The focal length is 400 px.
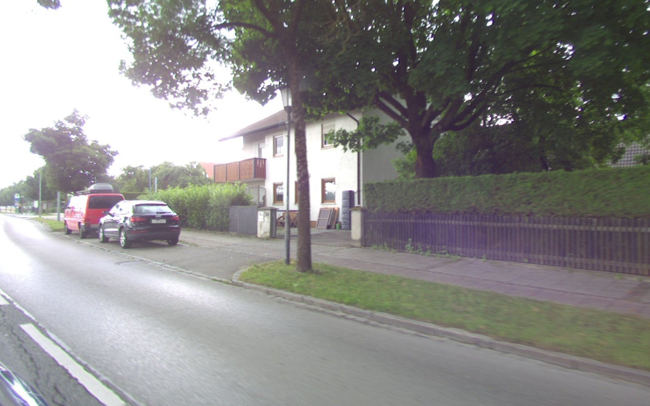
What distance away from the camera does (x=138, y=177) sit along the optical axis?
45.3m

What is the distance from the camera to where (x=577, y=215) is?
25.9ft

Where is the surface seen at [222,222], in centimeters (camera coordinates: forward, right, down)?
(1877, -477, 90)

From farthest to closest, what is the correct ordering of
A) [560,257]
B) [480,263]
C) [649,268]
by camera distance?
[480,263] > [560,257] > [649,268]

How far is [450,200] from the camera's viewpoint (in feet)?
32.7

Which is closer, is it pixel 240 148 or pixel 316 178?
pixel 316 178

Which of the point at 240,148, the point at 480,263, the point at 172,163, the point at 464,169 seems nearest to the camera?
the point at 480,263

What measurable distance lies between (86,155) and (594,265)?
919 inches

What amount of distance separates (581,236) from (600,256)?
0.57m

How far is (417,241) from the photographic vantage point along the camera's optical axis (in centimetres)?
1073

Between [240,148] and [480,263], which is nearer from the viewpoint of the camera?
[480,263]

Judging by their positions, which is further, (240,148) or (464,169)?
(240,148)

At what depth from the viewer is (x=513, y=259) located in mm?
8781

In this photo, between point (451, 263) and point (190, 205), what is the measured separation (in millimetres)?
15469

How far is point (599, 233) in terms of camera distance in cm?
745

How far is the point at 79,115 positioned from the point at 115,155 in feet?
9.77

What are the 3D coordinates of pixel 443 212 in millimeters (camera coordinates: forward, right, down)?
(10146, 3067, 239)

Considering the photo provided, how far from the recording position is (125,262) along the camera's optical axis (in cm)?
1091

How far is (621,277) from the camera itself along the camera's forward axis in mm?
7150

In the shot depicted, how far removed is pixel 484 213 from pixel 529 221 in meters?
0.98

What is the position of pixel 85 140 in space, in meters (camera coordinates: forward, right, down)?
(23.58, -13.89, -3.54)

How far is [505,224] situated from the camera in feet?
29.4

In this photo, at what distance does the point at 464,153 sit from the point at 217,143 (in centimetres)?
1841
